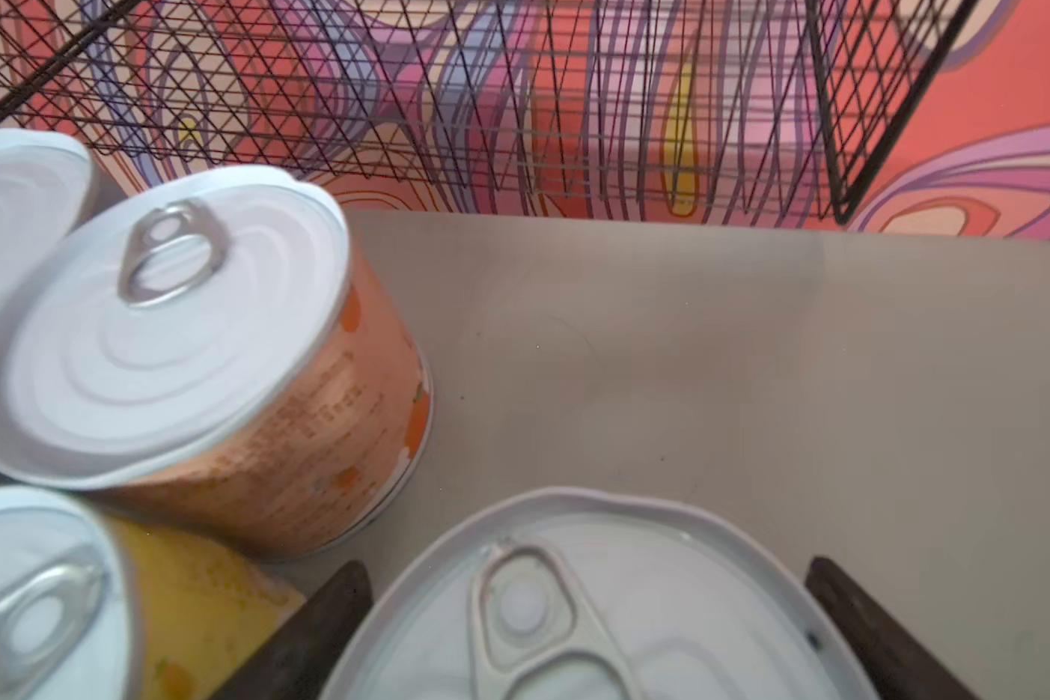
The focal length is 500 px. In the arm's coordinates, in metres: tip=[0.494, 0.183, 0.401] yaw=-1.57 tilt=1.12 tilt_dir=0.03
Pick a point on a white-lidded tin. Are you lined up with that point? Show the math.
White-lidded tin: pixel (535, 659)
Going straight down, the gripper lands at: (572, 587)
Error right in the picture ≈ -0.002 m
Error up in the picture ≈ -0.012 m
Picture right, in the arm's axes = (cos(yaw), sin(yaw)) = (cos(-1.57), sin(-1.57)) = (0.001, -1.000)
Picture up, in the arm's axes = (-sin(yaw), cos(yaw)) = (1.000, 0.001)
Move = error right × picture right + error up × picture up = -0.002 × (0.001, -1.000) + (-0.012) × (1.000, 0.001) = (-0.012, 0.002) m
New position = tip + move = (0.494, 0.183) + (-0.012, 0.002) = (0.482, 0.185) m
Distance to move = √((-0.012)² + 0.002²) = 0.012 m
Lined up (within 0.02 m)? 0.012 < 0.02, so yes
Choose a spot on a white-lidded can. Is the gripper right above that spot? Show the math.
White-lidded can: pixel (200, 374)
Going straight down, the gripper lands at: (572, 587)
Error right in the picture ≈ -0.070 m
Error up in the picture ≈ 0.032 m
Picture right, in the arm's axes = (cos(yaw), sin(yaw)) = (cos(-1.57), sin(-1.57)) = (0.001, -1.000)
Picture up, in the arm's axes = (-sin(yaw), cos(yaw)) = (1.000, 0.001)
Move = error right × picture right + error up × picture up = -0.070 × (0.001, -1.000) + 0.032 × (1.000, 0.001) = (0.032, 0.070) m
New position = tip + move = (0.494, 0.183) + (0.032, 0.070) = (0.526, 0.253) m
Distance to move = √(0.032² + 0.070²) = 0.077 m
Lined up (within 0.02 m)? 0.077 ≥ 0.02, so no
